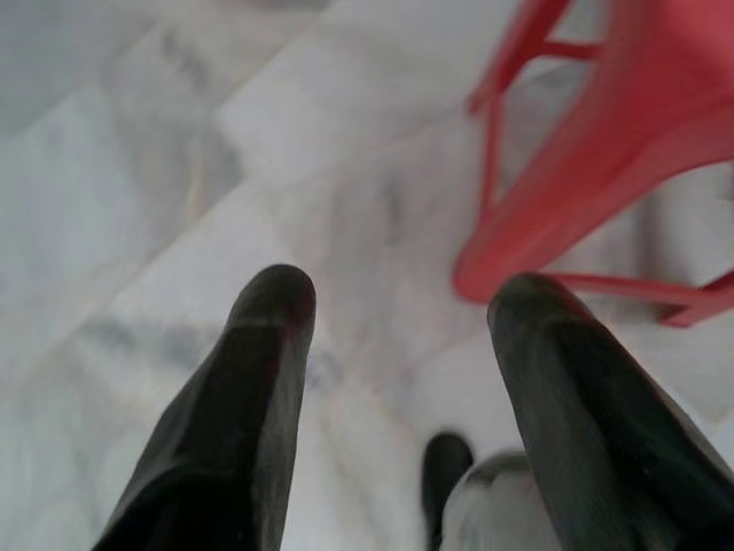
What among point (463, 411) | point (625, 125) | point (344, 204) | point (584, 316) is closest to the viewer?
point (584, 316)

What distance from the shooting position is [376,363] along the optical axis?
2.043 feet

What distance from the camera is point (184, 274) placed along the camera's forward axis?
65.6 centimetres

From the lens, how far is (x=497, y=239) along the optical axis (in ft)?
1.604

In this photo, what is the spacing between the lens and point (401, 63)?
800 mm

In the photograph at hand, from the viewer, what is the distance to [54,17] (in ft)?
2.723

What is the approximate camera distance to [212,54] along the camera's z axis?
794mm

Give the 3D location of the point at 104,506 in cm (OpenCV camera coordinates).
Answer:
(-34.2, 29.0, 58.6)

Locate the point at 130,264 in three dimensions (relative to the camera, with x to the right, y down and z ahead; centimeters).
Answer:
(-35.2, -2.0, 66.6)

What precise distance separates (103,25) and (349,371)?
2.500 feet

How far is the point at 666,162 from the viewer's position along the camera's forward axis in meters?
0.287

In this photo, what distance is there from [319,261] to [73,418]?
1.269 ft

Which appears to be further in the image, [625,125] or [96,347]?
[96,347]

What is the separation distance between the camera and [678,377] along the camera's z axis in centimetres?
62.7

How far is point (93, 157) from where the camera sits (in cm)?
75.9

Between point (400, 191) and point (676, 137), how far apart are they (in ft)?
1.498

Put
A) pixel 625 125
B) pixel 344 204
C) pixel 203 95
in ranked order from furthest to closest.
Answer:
1. pixel 203 95
2. pixel 344 204
3. pixel 625 125

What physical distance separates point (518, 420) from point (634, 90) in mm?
251

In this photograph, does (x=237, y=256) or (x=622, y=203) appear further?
(x=237, y=256)

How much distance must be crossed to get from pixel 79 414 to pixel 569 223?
64.0 cm

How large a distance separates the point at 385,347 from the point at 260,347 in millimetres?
565

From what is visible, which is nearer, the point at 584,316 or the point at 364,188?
the point at 584,316

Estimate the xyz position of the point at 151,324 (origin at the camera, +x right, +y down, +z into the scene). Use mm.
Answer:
(-307, 63, 639)
